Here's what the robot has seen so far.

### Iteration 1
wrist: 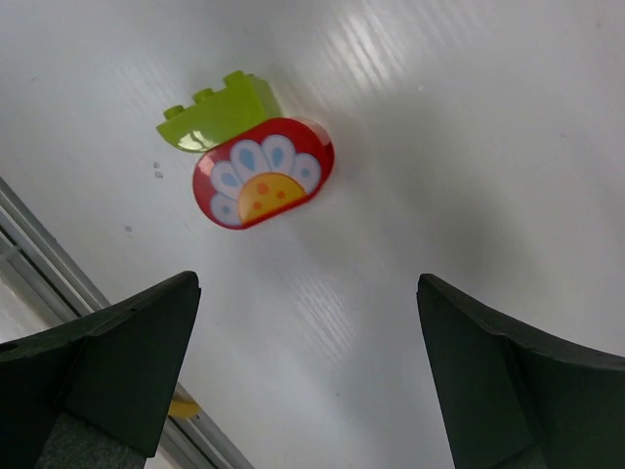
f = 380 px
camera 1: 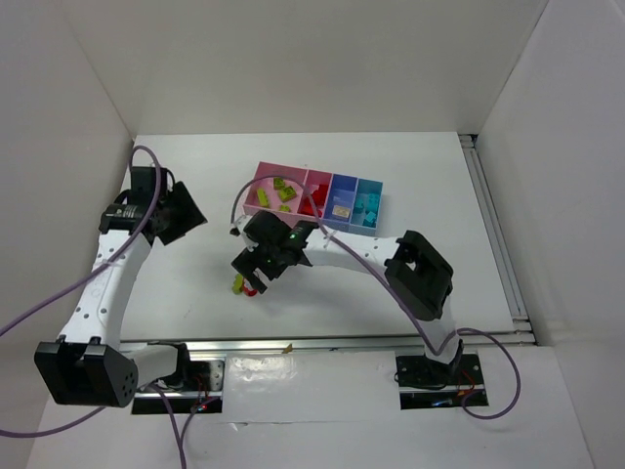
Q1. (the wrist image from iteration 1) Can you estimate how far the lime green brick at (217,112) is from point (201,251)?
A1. roughly 86 millimeters


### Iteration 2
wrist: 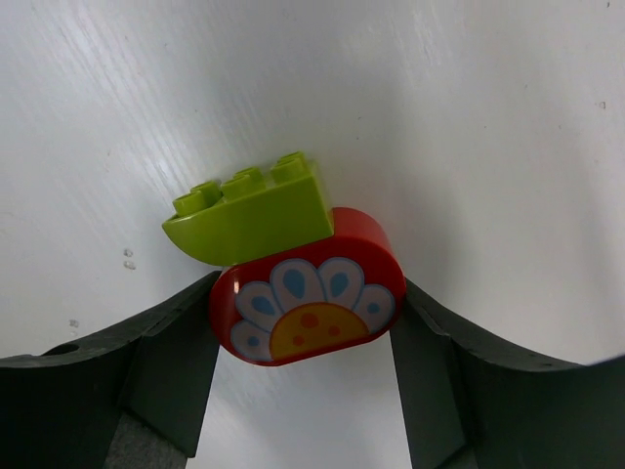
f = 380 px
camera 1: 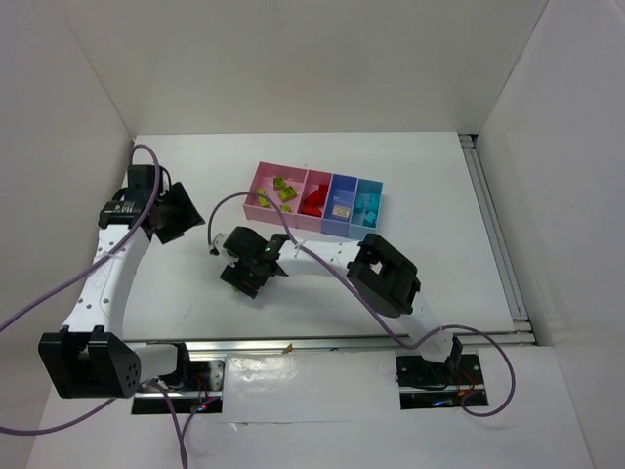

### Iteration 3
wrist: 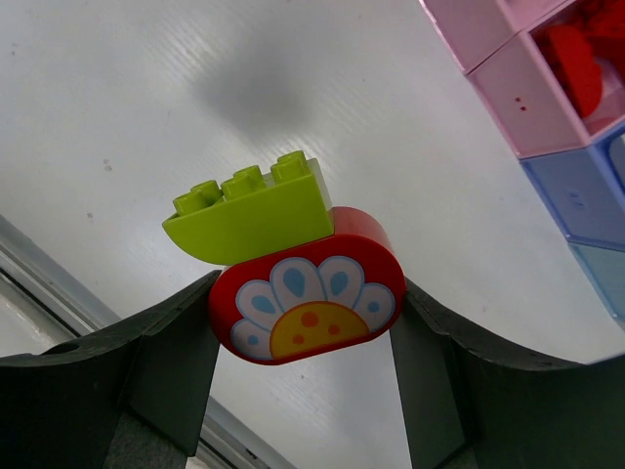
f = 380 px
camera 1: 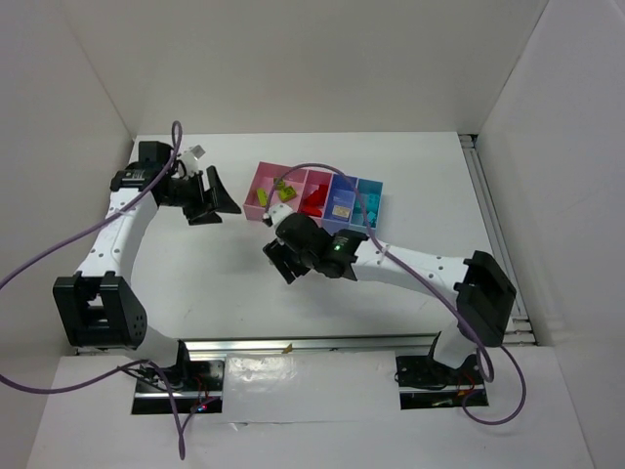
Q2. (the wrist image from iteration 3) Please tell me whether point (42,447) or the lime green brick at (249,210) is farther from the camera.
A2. the lime green brick at (249,210)

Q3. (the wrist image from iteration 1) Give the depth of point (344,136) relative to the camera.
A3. roughly 186 millimeters

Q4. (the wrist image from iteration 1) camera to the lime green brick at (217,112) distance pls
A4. roughly 160 millimeters

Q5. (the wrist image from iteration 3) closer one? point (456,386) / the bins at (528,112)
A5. point (456,386)

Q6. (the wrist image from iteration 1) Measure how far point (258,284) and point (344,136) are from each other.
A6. roughly 94 millimeters

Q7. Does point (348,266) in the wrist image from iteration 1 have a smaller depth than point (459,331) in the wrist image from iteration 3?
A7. no

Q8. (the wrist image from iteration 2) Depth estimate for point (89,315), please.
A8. roughly 155 millimeters

